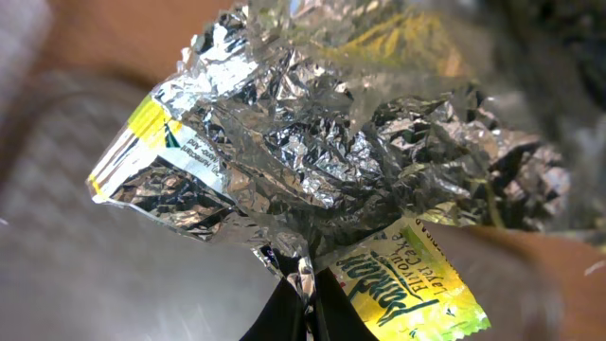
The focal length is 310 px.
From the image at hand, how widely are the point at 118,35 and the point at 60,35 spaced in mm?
34

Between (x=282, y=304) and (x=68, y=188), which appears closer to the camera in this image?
(x=282, y=304)

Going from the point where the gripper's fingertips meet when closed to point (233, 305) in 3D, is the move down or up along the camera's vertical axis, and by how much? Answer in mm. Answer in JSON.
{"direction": "down", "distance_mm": 60}

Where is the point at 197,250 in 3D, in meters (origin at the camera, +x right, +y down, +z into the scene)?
(-0.074, 0.054, 0.209)

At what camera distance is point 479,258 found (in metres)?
0.26

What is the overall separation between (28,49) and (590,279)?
48.9 centimetres

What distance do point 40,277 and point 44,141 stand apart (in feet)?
0.28

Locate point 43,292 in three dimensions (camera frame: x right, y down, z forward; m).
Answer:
(-0.162, 0.074, 0.188)

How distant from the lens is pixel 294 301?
0.07 m

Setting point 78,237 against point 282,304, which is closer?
point 282,304

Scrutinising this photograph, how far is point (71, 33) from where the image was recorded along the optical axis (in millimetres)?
196

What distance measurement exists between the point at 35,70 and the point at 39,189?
2.94 inches

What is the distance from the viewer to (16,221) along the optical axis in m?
0.18

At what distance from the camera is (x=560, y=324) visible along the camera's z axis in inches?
11.05

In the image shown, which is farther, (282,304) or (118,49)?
(118,49)

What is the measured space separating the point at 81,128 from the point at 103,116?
15 mm

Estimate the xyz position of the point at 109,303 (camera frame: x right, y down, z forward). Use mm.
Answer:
(-126, 85, 196)

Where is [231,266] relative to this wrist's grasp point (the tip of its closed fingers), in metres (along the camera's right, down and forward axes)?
(-0.051, 0.033, 0.119)

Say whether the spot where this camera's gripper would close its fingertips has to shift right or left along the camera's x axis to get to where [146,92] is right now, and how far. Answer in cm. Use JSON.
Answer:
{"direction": "left", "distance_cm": 10.5}

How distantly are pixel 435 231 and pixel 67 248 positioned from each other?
260 mm

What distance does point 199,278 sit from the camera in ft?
0.69

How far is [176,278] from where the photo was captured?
206mm

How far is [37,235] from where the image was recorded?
0.19m

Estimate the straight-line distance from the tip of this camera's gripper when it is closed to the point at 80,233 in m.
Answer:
0.17

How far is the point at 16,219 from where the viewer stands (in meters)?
0.18
